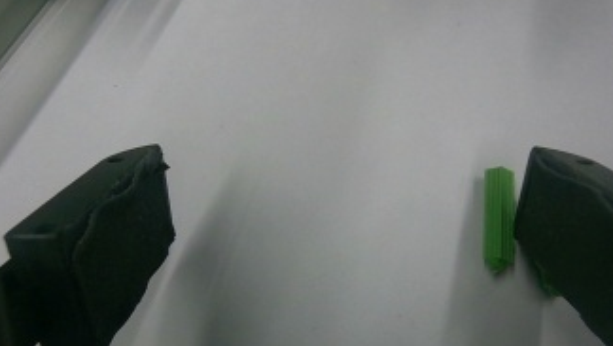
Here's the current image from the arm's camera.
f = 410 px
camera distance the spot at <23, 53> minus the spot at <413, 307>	4.3 cm.
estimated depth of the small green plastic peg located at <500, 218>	10.0 cm.
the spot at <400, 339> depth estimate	9.3 cm.
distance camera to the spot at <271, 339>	9.4 cm.
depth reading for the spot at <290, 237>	10.5 cm.
